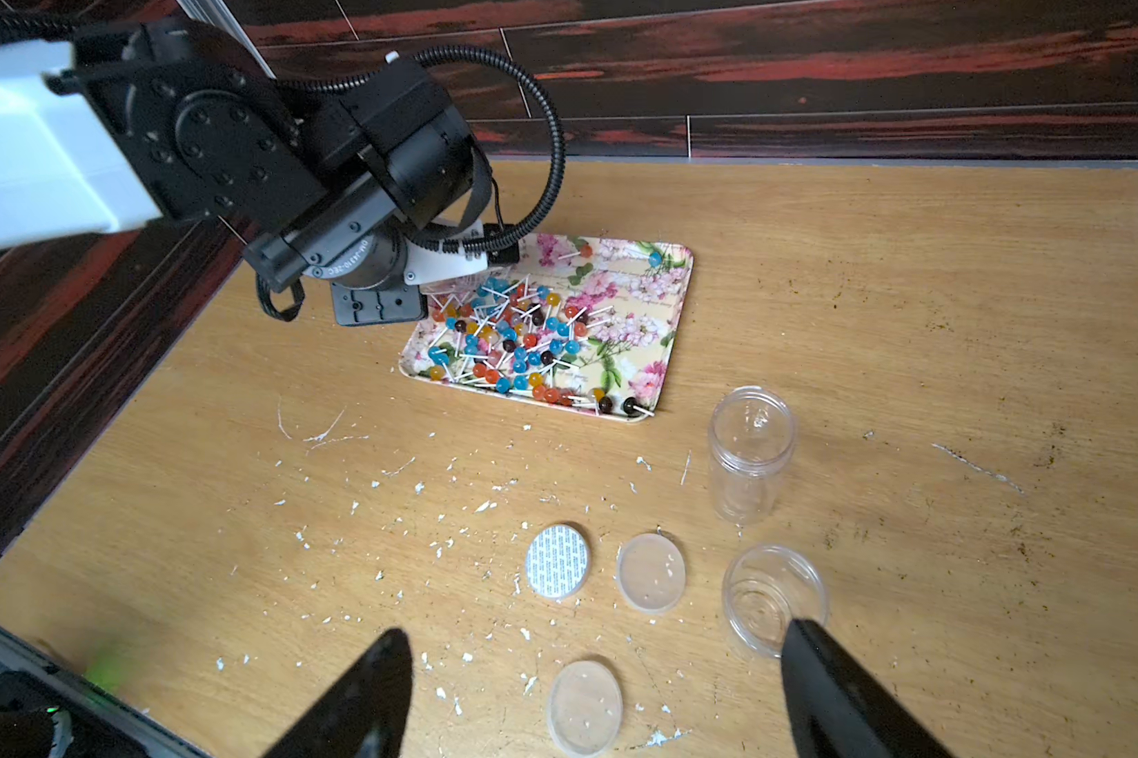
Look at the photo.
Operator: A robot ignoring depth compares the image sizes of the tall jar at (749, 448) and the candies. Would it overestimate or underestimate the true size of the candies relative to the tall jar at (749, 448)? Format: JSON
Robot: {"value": "underestimate"}
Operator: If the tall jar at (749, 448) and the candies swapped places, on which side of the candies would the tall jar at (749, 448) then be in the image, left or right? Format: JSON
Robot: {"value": "left"}
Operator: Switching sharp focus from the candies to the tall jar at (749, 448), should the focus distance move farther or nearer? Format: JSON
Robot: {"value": "nearer"}
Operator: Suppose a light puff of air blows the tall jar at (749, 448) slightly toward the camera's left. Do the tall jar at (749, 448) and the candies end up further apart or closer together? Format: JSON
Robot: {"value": "closer together"}
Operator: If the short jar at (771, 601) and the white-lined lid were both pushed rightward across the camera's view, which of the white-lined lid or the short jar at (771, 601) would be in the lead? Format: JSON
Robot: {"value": "the short jar"}
